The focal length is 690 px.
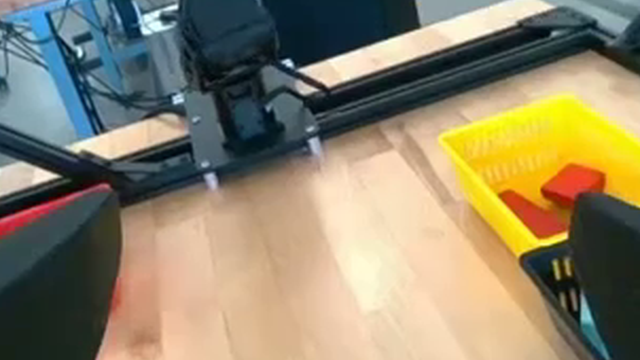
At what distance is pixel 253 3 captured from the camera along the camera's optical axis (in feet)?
2.09

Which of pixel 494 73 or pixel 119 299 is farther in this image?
pixel 494 73

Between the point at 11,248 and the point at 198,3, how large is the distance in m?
0.57

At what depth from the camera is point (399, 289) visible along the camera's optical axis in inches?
19.49

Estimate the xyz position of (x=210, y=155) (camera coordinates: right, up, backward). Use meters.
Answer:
(-0.109, 0.025, -0.674)

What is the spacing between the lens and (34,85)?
325.3cm

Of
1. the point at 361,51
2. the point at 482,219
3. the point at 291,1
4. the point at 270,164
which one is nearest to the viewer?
the point at 482,219

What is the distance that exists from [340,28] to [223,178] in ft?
6.94

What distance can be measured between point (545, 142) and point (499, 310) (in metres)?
0.16

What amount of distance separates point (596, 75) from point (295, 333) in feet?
1.33

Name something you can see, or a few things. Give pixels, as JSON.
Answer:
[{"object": "yellow basket", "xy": [560, 170]}]

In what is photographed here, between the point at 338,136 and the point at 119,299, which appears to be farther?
the point at 338,136

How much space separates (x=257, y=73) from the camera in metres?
0.67

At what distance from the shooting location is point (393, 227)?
553 mm

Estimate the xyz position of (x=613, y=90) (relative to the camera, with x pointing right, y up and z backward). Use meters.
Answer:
(0.274, 0.086, -0.650)

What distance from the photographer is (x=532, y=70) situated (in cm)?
71.6

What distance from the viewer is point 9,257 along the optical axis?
8.1cm

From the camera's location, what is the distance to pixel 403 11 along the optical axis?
2.72 metres
